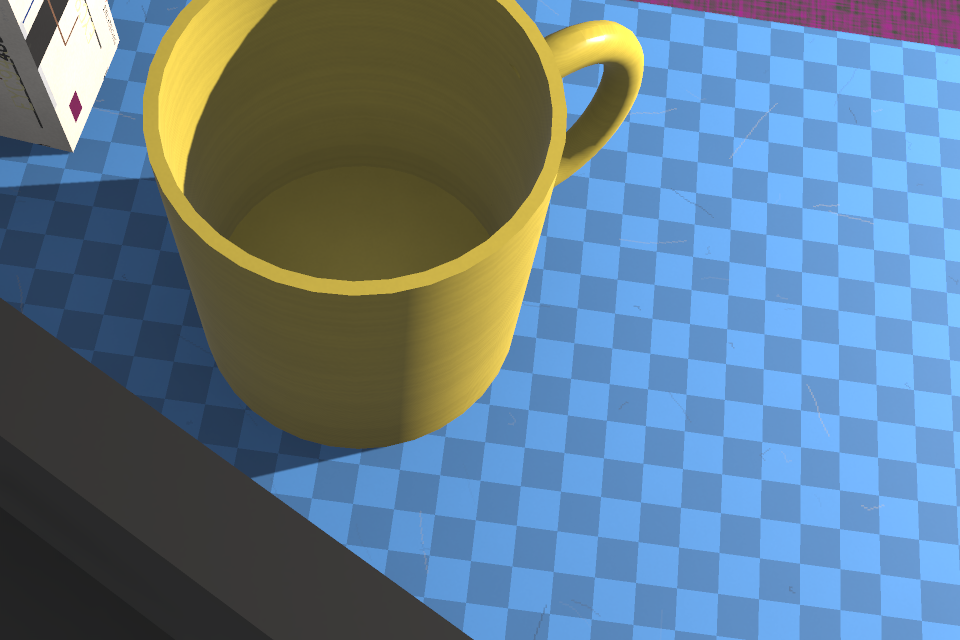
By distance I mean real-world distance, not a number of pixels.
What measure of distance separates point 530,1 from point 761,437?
15.3cm

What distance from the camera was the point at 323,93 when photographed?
311 mm

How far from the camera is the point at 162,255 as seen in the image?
0.335m

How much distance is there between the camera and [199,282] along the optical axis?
262 millimetres

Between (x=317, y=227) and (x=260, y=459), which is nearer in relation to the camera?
(x=260, y=459)

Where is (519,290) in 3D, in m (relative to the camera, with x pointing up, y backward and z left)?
(0.007, -0.280, -0.009)

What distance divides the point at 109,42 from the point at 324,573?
0.259 metres

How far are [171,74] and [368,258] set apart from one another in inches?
3.77

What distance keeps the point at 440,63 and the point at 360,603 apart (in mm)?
186

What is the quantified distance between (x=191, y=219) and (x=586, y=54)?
0.098 meters

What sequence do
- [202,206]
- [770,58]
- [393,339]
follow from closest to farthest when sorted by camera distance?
[393,339] → [202,206] → [770,58]

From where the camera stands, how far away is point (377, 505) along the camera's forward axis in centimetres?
31.2

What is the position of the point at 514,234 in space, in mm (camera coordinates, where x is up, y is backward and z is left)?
(17, -238, -7)

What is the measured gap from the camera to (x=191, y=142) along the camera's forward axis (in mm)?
278

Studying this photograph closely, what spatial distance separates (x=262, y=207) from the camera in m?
0.339

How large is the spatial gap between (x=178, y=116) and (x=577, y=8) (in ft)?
0.524

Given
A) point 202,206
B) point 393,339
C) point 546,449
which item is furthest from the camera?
point 546,449

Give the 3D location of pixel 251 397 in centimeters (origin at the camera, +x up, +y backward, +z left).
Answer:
(-2.0, -30.8, 5.8)

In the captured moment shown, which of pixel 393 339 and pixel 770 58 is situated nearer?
pixel 393 339

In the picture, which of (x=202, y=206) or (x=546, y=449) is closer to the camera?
(x=202, y=206)

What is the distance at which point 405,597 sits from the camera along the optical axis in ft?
0.442

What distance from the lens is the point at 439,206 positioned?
344 mm

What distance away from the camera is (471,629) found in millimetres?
301
